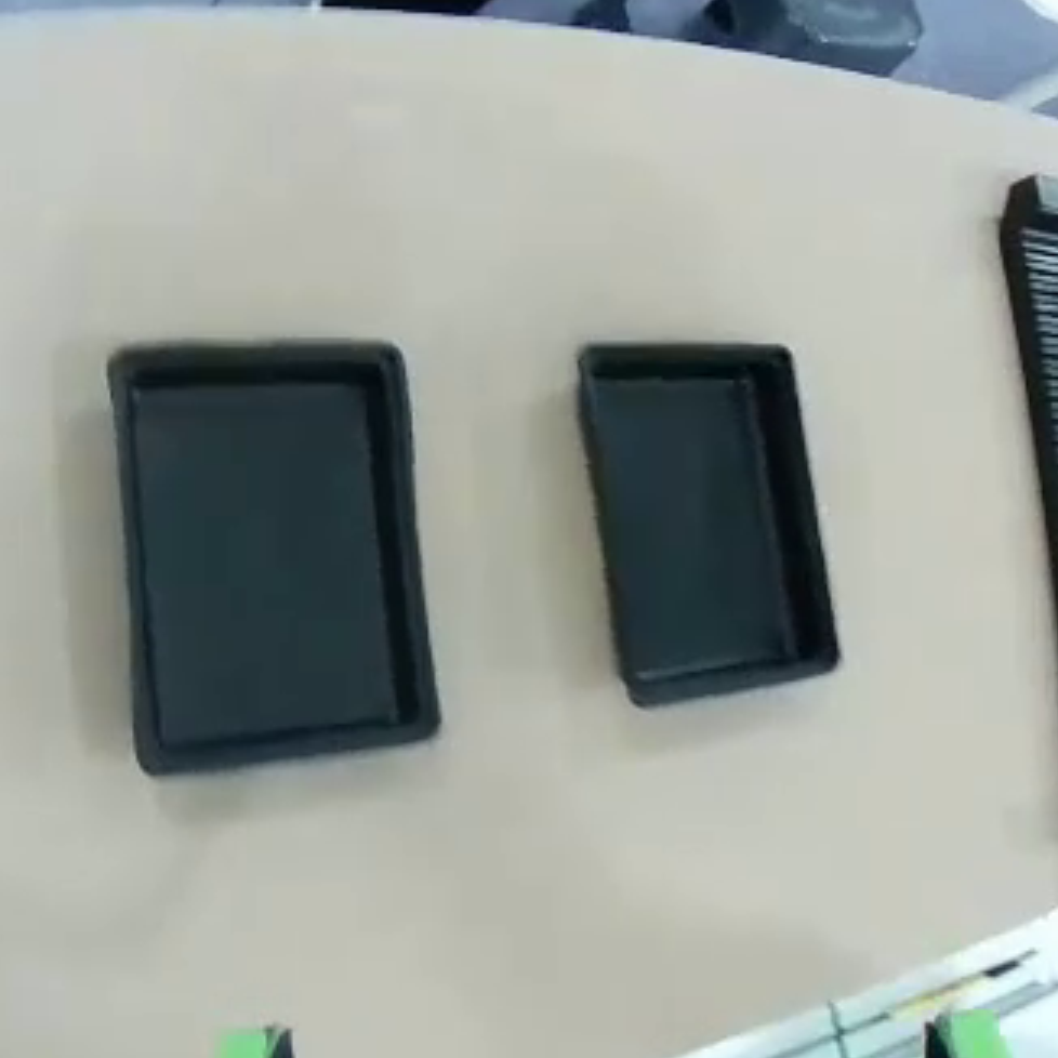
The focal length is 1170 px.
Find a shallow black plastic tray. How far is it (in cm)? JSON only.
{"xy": [267, 462], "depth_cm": 52.8}
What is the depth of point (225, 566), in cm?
51.7
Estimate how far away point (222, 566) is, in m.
0.52
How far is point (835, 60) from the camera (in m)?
1.37
